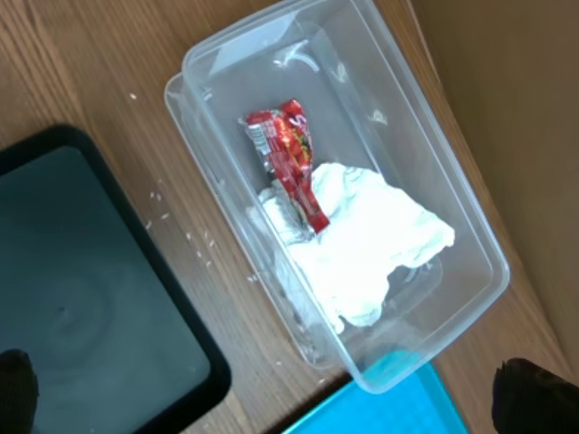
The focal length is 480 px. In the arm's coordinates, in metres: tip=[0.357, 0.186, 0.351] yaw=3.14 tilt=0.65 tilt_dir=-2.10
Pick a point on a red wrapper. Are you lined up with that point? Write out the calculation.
Red wrapper: at (276, 126)
Where the gripper would land if lowered vertically: (122, 281)
Gap right in the image ≈ 0.137 m
Gap up in the image ≈ 0.148 m
Image right, in the arm's axes = (cos(yaw), sin(yaw)) = (cos(3.14), sin(3.14)) = (-1.000, 0.002)
Image up, in the arm's axes = (-sin(yaw), cos(yaw)) = (-0.002, -1.000)
Move = gap right · image right + gap up · image up = 0.137 · (-1.000, 0.002) + 0.148 · (-0.002, -1.000) = (-0.137, -0.148) m
Goal = tip + move = (0.357, 0.186) + (-0.137, -0.148) = (0.220, 0.038) m
Length of the move = √((-0.137)² + (-0.148)²) = 0.202 m
Lined up (within 0.02 m)? 0.202 ≥ 0.02, so no
